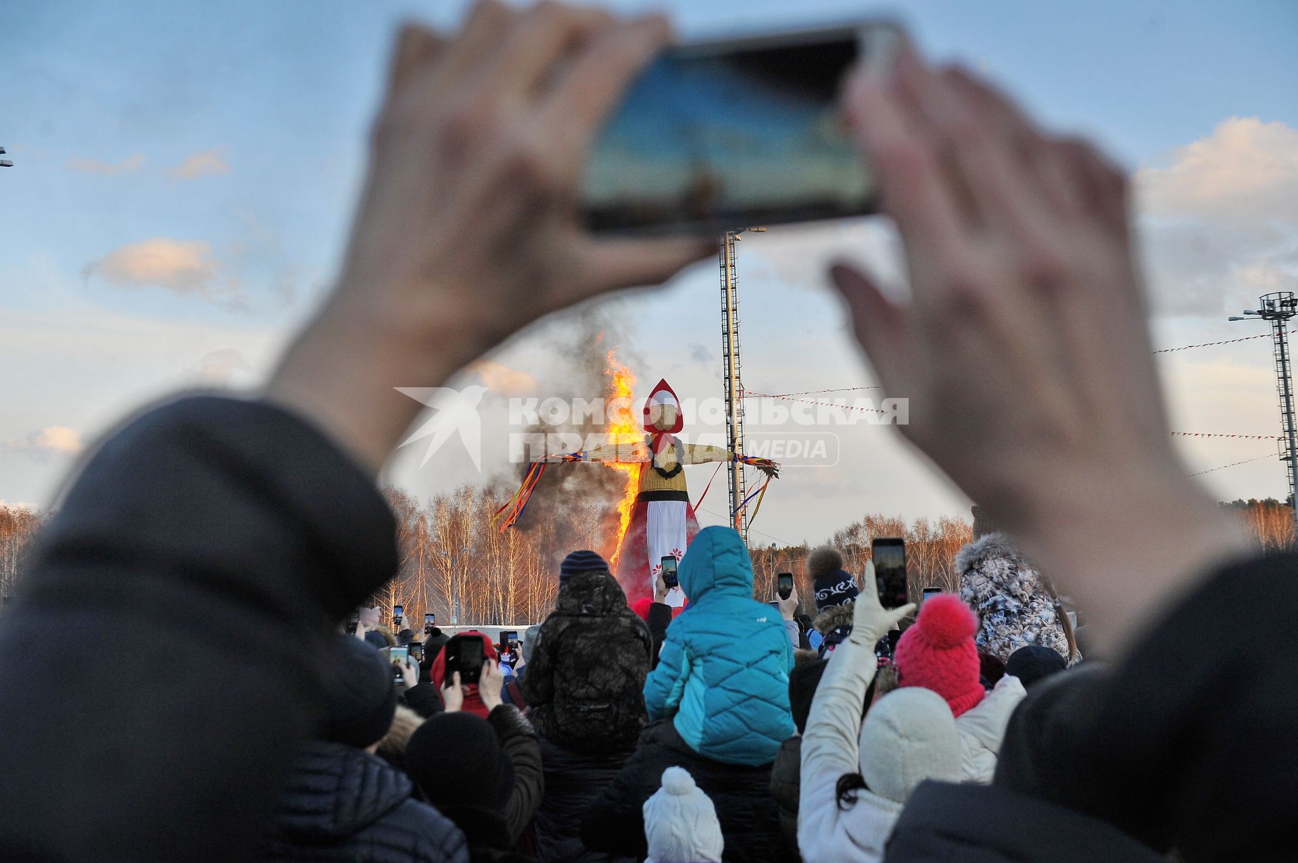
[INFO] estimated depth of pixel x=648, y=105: 1.45 metres
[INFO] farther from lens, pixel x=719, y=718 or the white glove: pixel x=719, y=718
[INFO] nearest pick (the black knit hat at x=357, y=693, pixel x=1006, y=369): pixel x=1006, y=369
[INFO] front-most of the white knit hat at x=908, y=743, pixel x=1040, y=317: pixel x=1040, y=317
